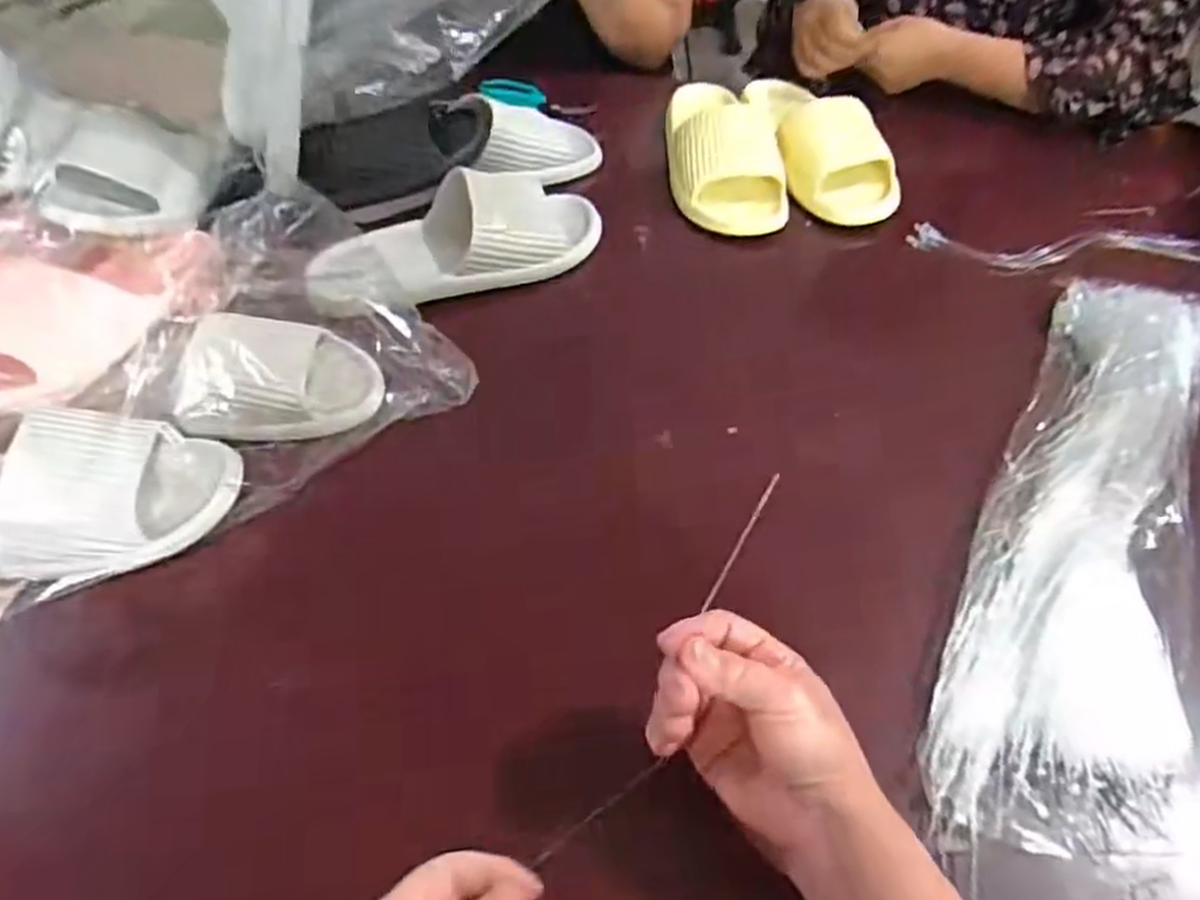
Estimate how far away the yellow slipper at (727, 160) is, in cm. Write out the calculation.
Edges: (721, 85), (722, 235)
Actual size across the view ~ 16.1 cm
Size in the image = sqrt((722 - 721)**2 + (235 - 85)**2) = 150 px
Focal length ~ 770 px
Distance from the camera = focal length * actual size / size in the image = 770 * 16.1 / 150 = 82.6 cm
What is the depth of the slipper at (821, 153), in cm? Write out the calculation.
Edges: (780, 79), (853, 227)
Actual size across the view ~ 17.9 cm
Size in the image = sqrt((853 - 780)**2 + (227 - 79)**2) = 165 px
Distance from the camera = focal length * actual size / size in the image = 770 * 17.9 / 165 = 83.5 cm
